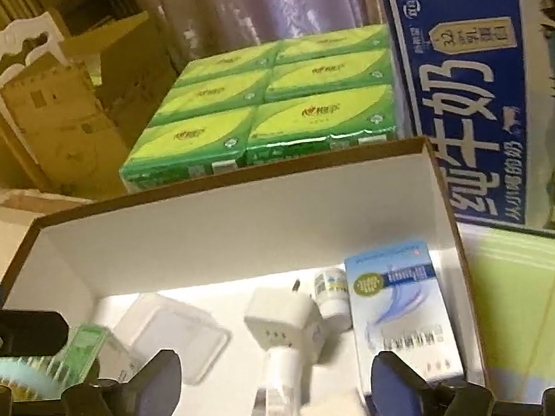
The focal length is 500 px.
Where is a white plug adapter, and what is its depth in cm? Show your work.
Location: (279, 317)
Edges: (245, 310), (325, 332)
Size in the image = sqrt((325 - 245)^2 + (332 - 310)^2) = 83 px
True size: about 5.9 cm
Depth = focal length * true size / size in the image = 500 * 5.9 / 83 = 35.5 cm
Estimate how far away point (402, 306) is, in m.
0.328
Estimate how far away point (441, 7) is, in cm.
28.1
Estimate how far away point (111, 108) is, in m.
1.030
